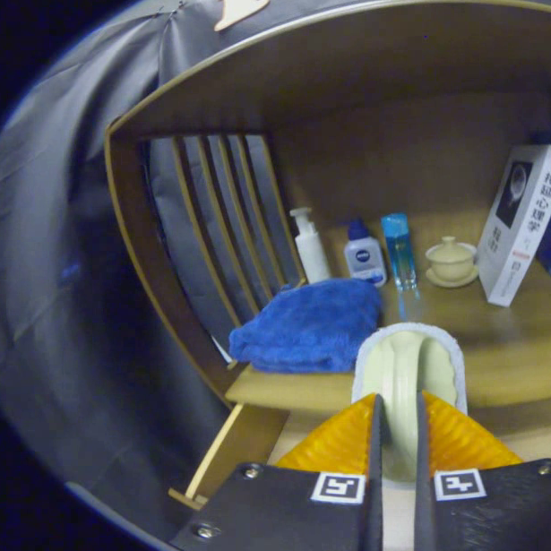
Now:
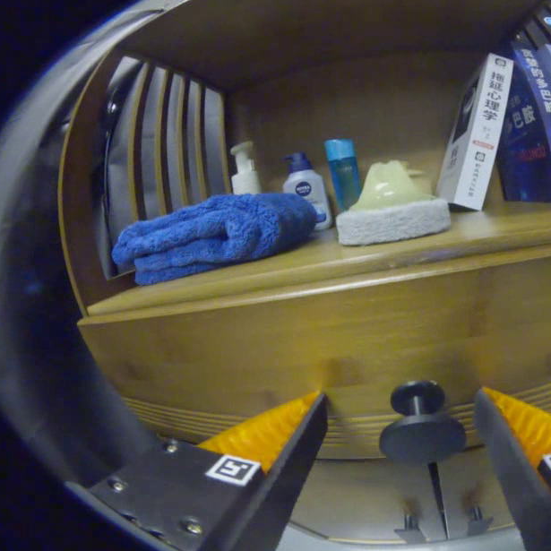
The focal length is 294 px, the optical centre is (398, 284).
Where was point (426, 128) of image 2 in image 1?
[474, 186]
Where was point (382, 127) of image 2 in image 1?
[432, 184]
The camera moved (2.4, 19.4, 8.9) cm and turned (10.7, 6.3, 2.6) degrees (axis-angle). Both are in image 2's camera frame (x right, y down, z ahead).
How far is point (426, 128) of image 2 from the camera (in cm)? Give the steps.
In image 1: (474, 186)
Lens distortion: too large to triangulate
Estimated depth ~ 43.2 cm
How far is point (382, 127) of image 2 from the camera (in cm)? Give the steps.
In image 1: (432, 184)
Lens distortion: too large to triangulate
Estimated depth ~ 43.0 cm
